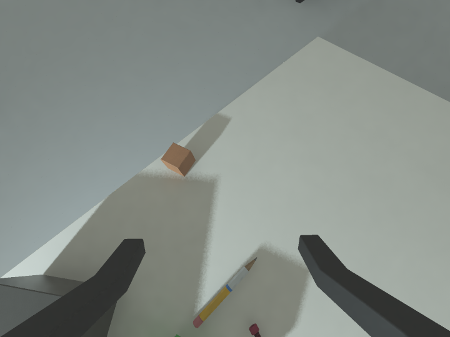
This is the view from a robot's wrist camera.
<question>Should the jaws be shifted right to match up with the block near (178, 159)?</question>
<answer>No.</answer>
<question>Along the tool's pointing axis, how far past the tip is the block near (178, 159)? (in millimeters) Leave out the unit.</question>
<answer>172</answer>
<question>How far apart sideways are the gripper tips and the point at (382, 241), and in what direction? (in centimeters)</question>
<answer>right: 18.7</answer>
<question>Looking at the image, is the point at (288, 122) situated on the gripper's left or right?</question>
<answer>right</answer>
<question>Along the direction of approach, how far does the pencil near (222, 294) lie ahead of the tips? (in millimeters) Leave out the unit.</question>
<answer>74</answer>
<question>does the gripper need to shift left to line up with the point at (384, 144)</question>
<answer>No.</answer>
